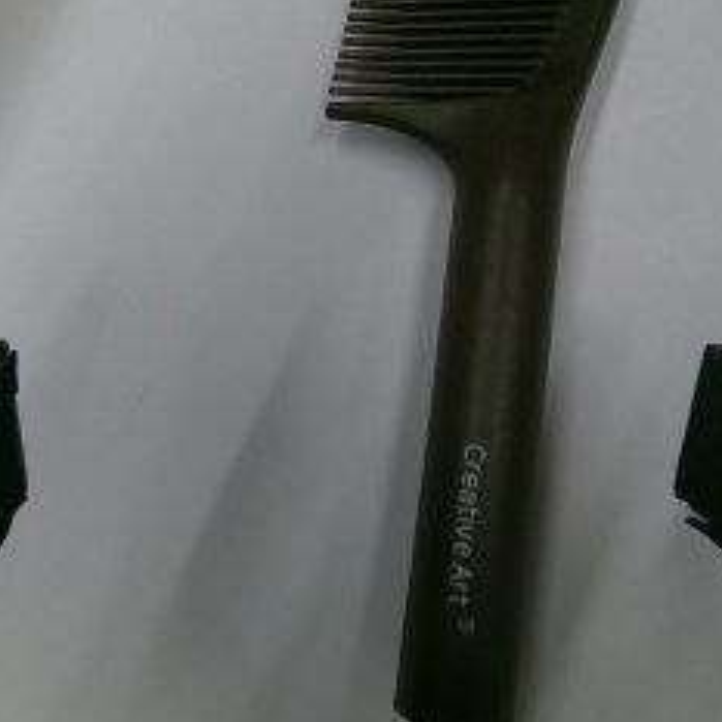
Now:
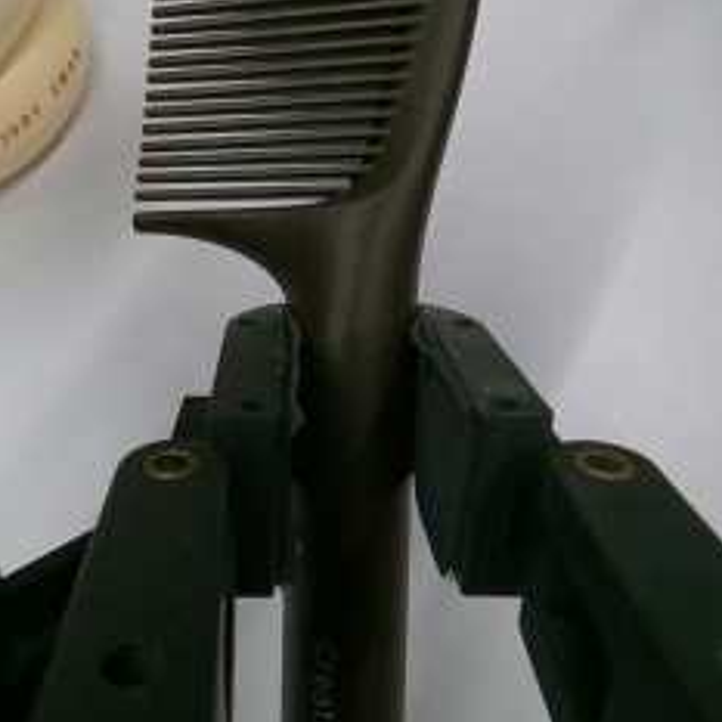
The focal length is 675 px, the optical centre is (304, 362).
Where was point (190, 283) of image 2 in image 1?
[105, 135]
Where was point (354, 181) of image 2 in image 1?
moved
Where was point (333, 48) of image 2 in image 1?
out of view
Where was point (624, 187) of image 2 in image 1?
out of view
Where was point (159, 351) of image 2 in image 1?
[81, 230]
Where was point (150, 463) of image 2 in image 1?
on the gripper
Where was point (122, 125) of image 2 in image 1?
out of view
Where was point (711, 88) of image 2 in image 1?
out of view
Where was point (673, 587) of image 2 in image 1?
on the gripper
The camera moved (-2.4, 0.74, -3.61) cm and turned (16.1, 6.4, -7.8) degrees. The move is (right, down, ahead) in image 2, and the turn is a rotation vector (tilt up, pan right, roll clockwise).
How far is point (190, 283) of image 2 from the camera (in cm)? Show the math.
Match in image 1: (105, 135)
Lens distortion: small
With the camera's turn undone = (105, 135) rotated by (-16.1, -6.4, 7.8) degrees = (54, 299)
Parallax in x = 54 - 190 = -136 px
Pixels from centre = 54 - 304 = -250 px
Depth = (focal length * move right - pixels from centre * move ahead) / parallax = (675 * (-2.4) - (-250) * (-3.61)) / (-136) = (-1620 - 902.5) / (-136) = -2522.5 / (-136) = 18.5 cm
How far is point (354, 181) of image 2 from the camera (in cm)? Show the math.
Match in image 1: it moved, so can't triangulate
Depth ~ 8.8 cm
